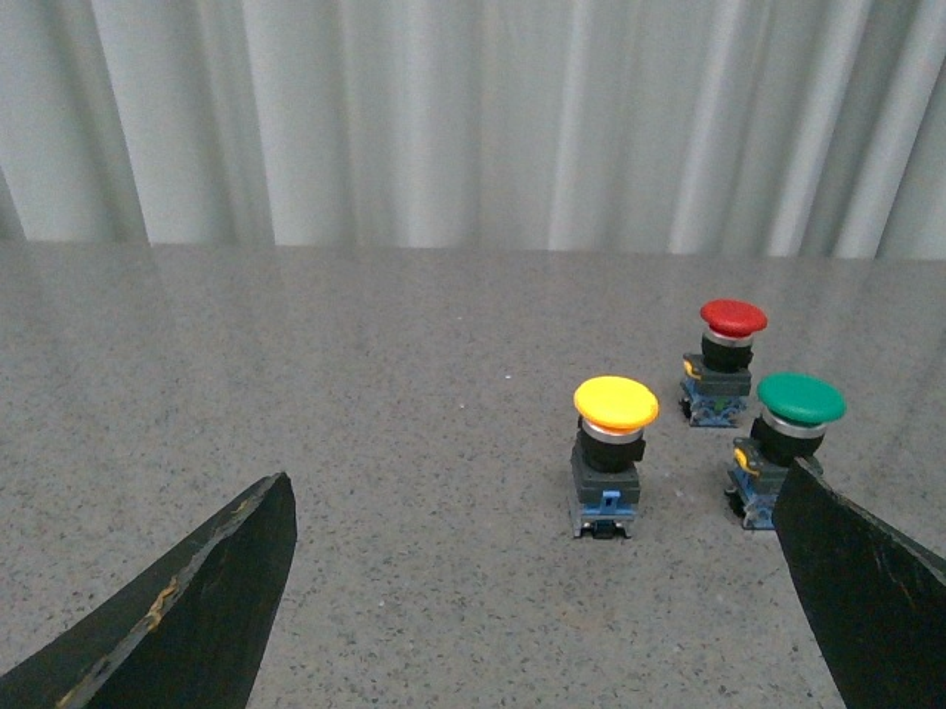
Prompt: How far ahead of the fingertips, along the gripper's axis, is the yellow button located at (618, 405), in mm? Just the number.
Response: 144

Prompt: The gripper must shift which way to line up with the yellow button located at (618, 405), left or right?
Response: right

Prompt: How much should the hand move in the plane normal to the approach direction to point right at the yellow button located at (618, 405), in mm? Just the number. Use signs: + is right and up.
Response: [57, -80]

